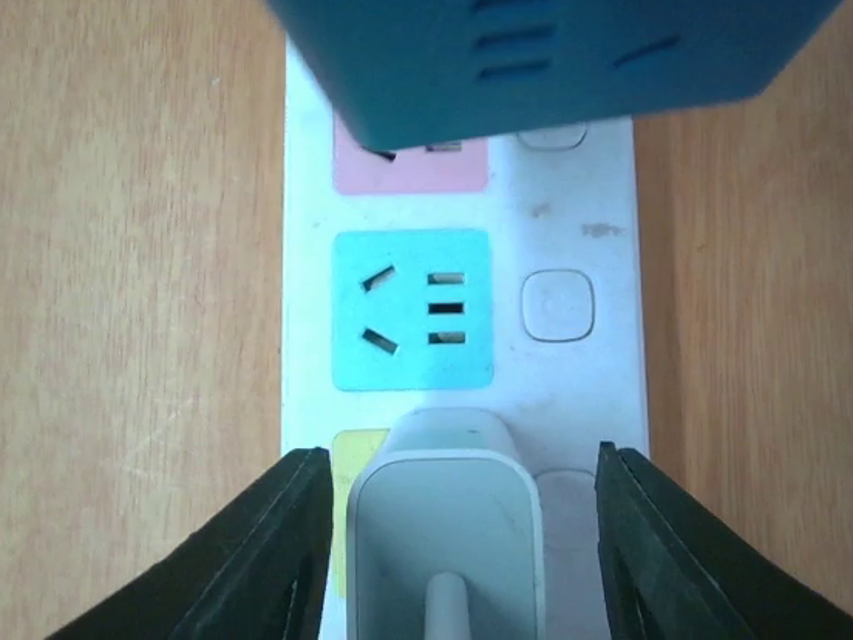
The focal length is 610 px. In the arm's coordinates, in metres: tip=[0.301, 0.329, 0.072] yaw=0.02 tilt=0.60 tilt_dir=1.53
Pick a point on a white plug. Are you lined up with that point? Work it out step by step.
White plug: at (441, 532)
Spot straight below the gripper: (463, 480)
Offset right in the picture ~ -0.003 m
Offset up in the picture ~ -0.005 m
Picture right, in the arm's axes = (cos(yaw), sin(yaw)) = (cos(0.02), sin(0.02)) = (1.000, 0.020)
Picture up, in the arm's axes = (-sin(yaw), cos(yaw)) = (-0.020, 1.000)
Move = offset right * picture right + offset up * picture up = -0.003 * (1.000, 0.020) + (-0.005) * (-0.020, 1.000) = (-0.003, -0.005) m
Goal = tip + move = (0.301, 0.329) + (-0.003, -0.005) = (0.298, 0.324) m
Distance to move = sqrt((-0.003)**2 + (-0.005)**2) = 0.006 m
Lined up (within 0.02 m)? 0.006 < 0.02, so yes
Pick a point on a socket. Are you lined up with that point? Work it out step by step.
Socket: at (578, 362)
Spot straight below the gripper: (463, 480)
Offset right in the picture ~ 0.025 m
Offset up in the picture ~ 0.017 m
Picture right, in the arm's axes = (cos(yaw), sin(yaw)) = (cos(0.02), sin(0.02)) = (1.000, 0.020)
Picture up, in the arm's axes = (-sin(yaw), cos(yaw)) = (-0.020, 1.000)
Move = offset right * picture right + offset up * picture up = 0.025 * (1.000, 0.020) + 0.017 * (-0.020, 1.000) = (0.025, 0.018) m
Goal = tip + move = (0.301, 0.329) + (0.025, 0.018) = (0.326, 0.347) m
Distance to move = sqrt(0.025**2 + 0.018**2) = 0.031 m
Lined up (within 0.02 m)? 0.031 >= 0.02, so no
